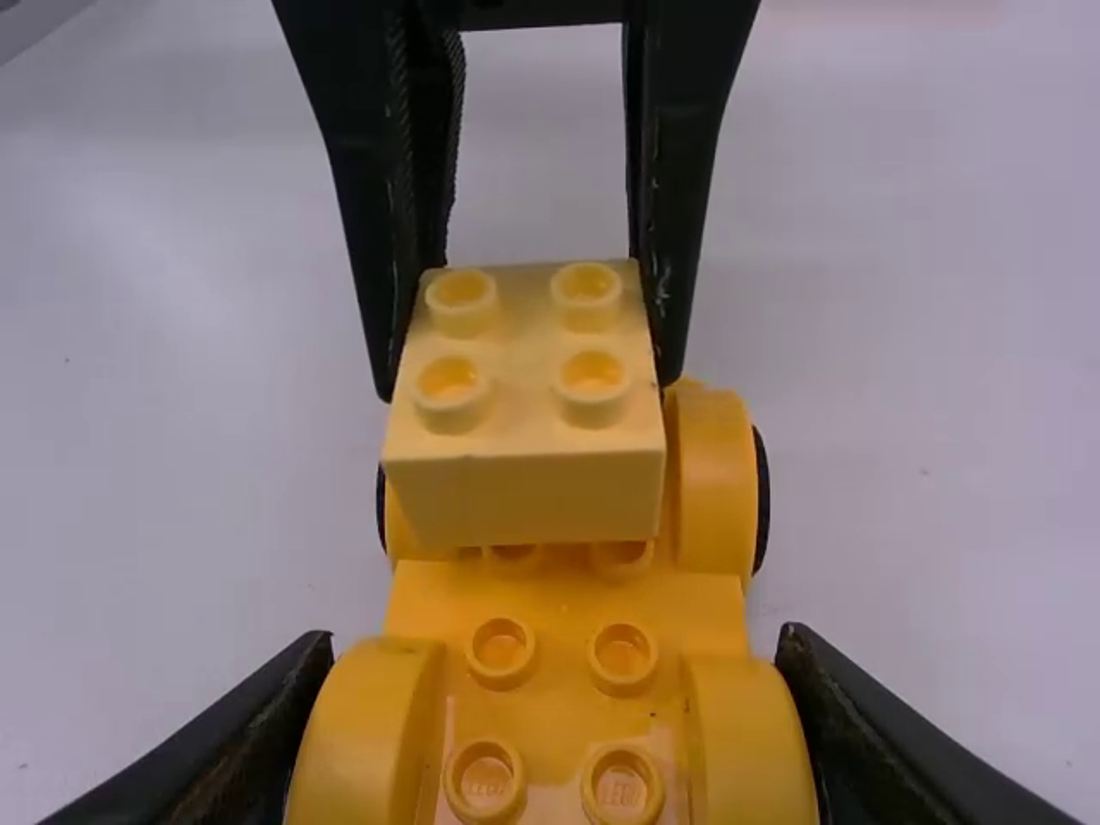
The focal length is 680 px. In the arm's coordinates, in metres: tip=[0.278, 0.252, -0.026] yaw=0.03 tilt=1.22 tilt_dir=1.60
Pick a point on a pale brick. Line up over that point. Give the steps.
Pale brick: pixel (525, 490)
Spot straight below the gripper: (557, 667)
Offset right in the picture ≈ -0.004 m
Offset up in the picture ≈ 0.012 m
Picture right, in the arm's axes = (cos(yaw), sin(yaw)) = (cos(0.03), sin(0.03)) = (1.000, 0.030)
Picture up, in the arm's axes = (-sin(yaw), cos(yaw)) = (-0.030, 1.000)
Move = offset right × picture right + offset up × picture up = -0.004 × (1.000, 0.030) + 0.012 × (-0.030, 1.000) = (-0.004, 0.012) m
Goal = tip + move = (0.278, 0.252) + (-0.004, 0.012) = (0.274, 0.264) m
Length of the move = √((-0.004)² + 0.012²) = 0.013 m
Lined up before moving (within 0.02 m)? 0.013 < 0.02, so yes
